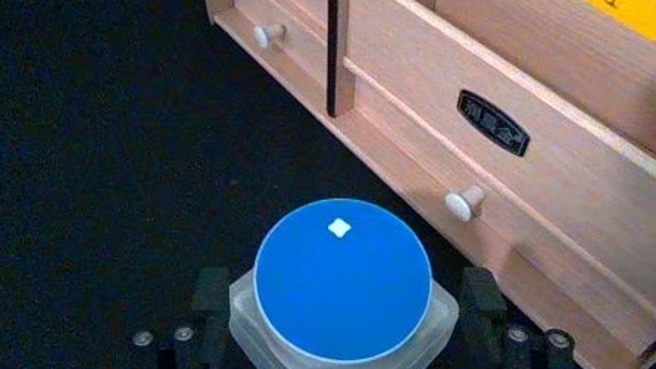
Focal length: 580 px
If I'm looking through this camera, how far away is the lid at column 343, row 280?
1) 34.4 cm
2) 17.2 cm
2) 17.2 cm
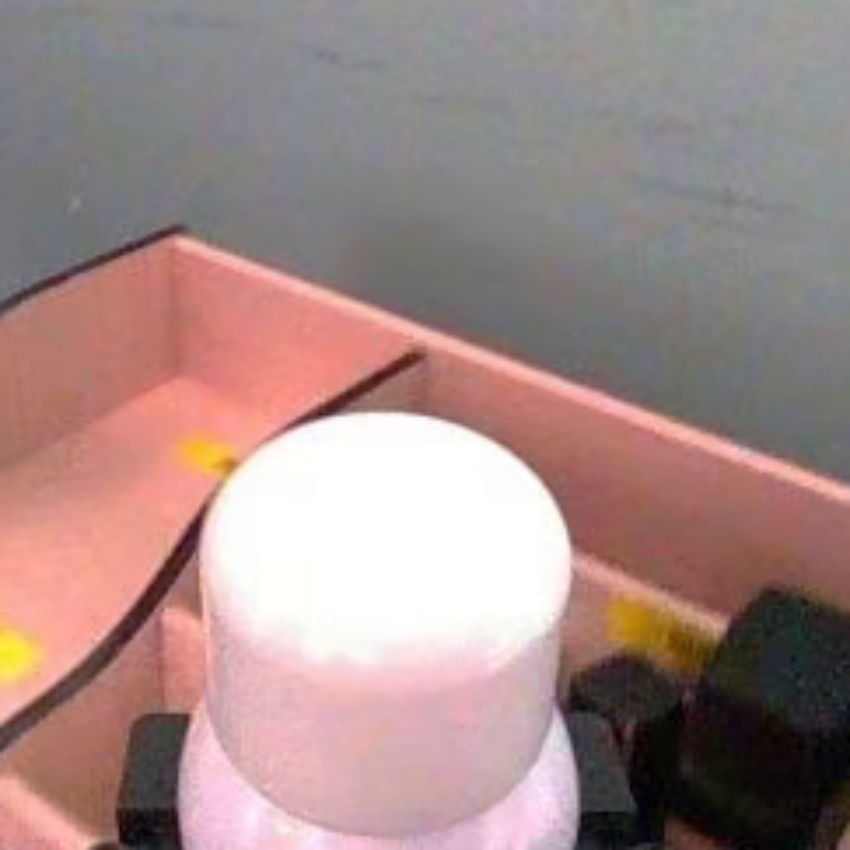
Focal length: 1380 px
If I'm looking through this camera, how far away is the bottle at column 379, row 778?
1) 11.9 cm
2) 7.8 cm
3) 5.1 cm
1) 11.9 cm
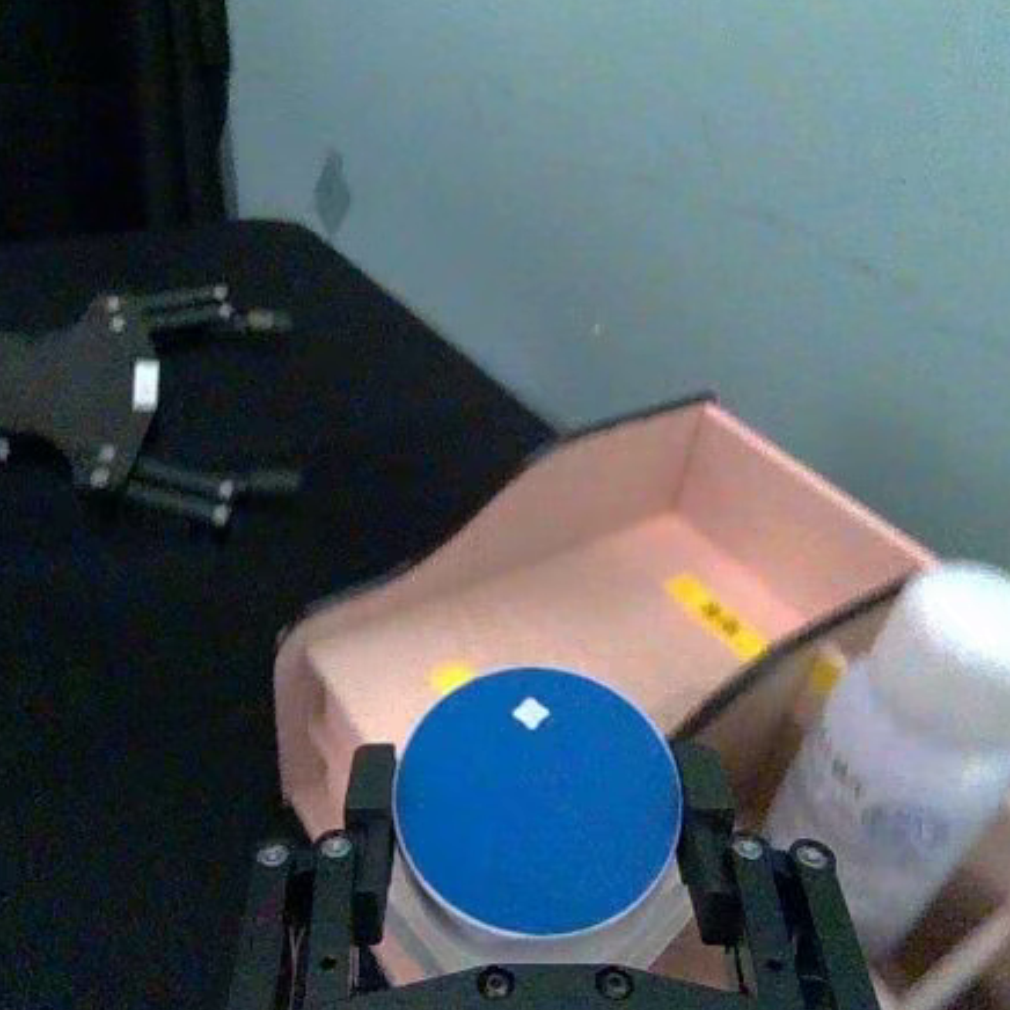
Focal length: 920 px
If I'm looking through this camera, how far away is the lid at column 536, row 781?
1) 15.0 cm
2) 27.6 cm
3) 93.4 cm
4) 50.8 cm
1) 15.0 cm
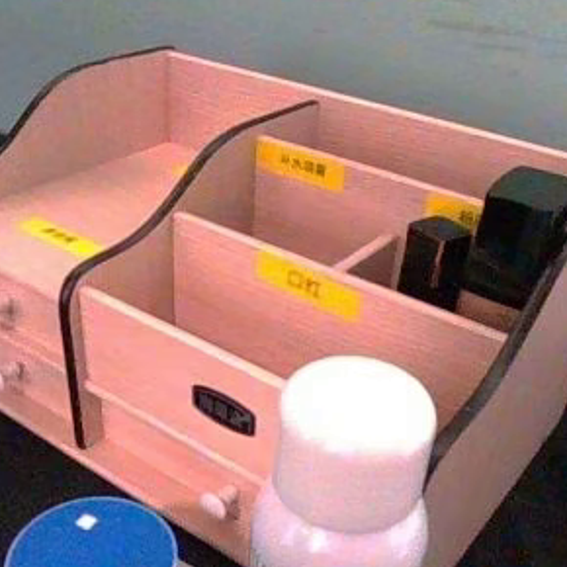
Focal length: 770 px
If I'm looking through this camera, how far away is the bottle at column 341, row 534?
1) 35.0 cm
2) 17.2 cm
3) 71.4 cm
2) 17.2 cm
